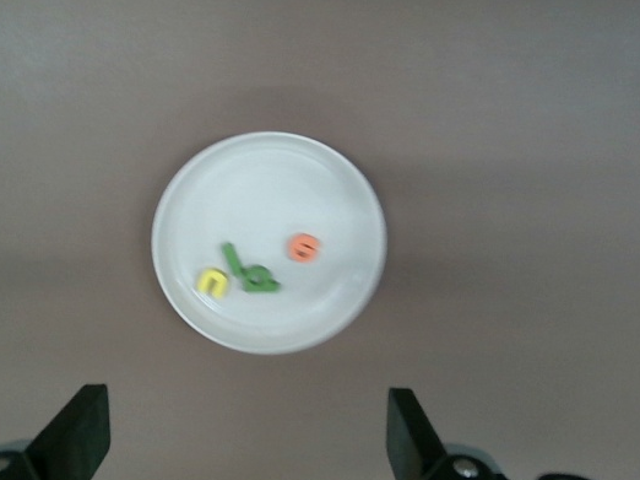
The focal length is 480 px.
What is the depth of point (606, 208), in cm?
44.9
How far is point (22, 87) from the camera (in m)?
0.385
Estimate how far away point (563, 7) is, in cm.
40.2
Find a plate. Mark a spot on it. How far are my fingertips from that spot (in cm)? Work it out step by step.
Where the fingertips would meet: pixel (252, 398), depth ≈ 16.4 cm
Plate: pixel (271, 232), depth ≈ 42.6 cm
Forward = object depth − fingertip depth = 42.6 − 16.4 = 26.2 cm
Right of the fingertips ≈ 0.0 cm
Down from the fingertips ≈ -5.3 cm
Straight-line distance = √(forward² + right² + down²) = √(26.2² + 0.0² + (-5.3)²) = 26.7 cm
